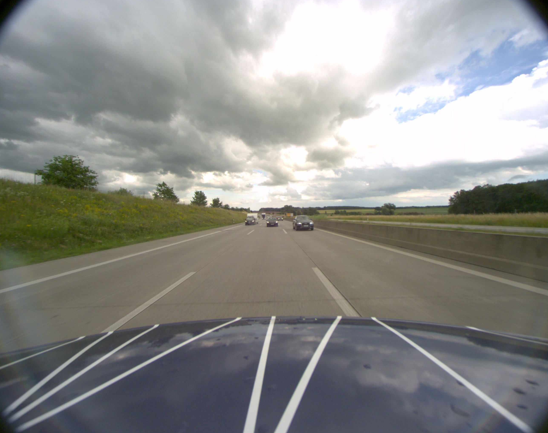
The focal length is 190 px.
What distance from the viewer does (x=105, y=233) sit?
14.9 metres

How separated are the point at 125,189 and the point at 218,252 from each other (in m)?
35.2

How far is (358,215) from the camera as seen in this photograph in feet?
212

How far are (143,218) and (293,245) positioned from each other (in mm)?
21054

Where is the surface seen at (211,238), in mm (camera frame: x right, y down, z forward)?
(-5222, 1803, 16214)

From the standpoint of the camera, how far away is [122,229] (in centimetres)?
1757

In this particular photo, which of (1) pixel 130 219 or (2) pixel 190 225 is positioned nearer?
(1) pixel 130 219

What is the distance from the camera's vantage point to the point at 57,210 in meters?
15.4

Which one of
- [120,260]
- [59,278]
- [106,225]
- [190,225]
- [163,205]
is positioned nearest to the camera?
[59,278]

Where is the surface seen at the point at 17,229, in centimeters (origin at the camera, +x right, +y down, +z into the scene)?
(-1428, 71, 1082)

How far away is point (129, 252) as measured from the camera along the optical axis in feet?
32.7

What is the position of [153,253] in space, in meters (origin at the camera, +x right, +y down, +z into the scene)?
(-5.94, 1.84, 9.58)

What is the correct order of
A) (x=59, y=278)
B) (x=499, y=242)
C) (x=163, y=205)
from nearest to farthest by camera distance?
(x=499, y=242), (x=59, y=278), (x=163, y=205)

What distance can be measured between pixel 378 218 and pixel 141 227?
168 ft

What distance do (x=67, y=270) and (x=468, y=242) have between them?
13.0m

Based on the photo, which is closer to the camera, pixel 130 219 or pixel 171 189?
pixel 130 219

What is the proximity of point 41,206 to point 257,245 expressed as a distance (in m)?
17.2

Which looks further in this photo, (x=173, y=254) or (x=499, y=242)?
(x=173, y=254)

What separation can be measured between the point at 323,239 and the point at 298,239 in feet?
5.51

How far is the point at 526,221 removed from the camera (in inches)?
857

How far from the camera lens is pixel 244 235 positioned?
58.3 ft

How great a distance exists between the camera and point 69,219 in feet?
48.1

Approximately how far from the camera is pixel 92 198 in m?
19.9
